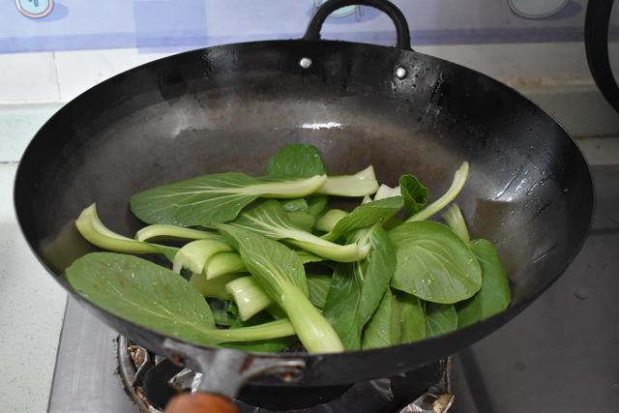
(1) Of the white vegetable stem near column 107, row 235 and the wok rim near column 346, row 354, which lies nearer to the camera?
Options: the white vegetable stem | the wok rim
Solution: the wok rim
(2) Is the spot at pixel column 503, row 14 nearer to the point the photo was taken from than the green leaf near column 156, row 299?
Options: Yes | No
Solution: No
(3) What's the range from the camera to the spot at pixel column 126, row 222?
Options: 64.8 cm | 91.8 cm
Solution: 64.8 cm
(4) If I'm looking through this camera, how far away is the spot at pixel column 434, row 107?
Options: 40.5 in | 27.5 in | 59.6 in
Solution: 27.5 in
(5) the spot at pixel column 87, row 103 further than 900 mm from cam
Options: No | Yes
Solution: No
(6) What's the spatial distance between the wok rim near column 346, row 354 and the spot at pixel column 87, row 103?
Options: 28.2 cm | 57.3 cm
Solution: 28.2 cm
